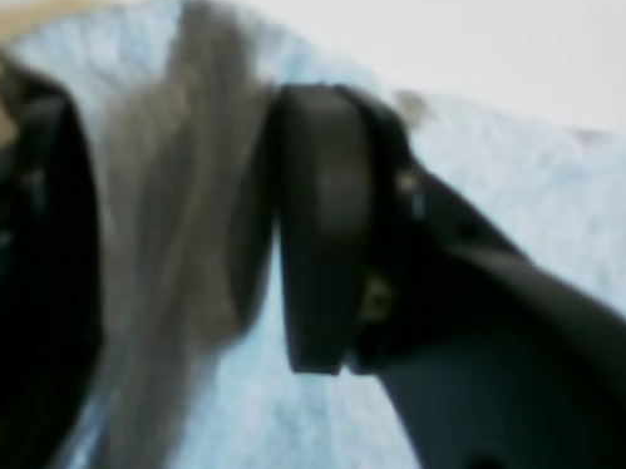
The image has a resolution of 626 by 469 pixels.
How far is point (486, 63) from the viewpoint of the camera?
18.0 centimetres

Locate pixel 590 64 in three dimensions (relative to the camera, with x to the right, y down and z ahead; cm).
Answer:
(7.6, -4.8, 20.0)

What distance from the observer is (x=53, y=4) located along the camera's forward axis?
120 mm

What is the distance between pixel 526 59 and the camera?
18.7 cm

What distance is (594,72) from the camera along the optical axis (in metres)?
0.20

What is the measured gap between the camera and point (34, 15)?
0.12 meters

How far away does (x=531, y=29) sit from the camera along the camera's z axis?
0.621 ft

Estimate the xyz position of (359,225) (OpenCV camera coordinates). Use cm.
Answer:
(0.6, -0.2, 9.5)

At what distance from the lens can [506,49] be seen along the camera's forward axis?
0.603 feet

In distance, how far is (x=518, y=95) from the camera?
0.603ft

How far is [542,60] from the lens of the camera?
0.626 ft
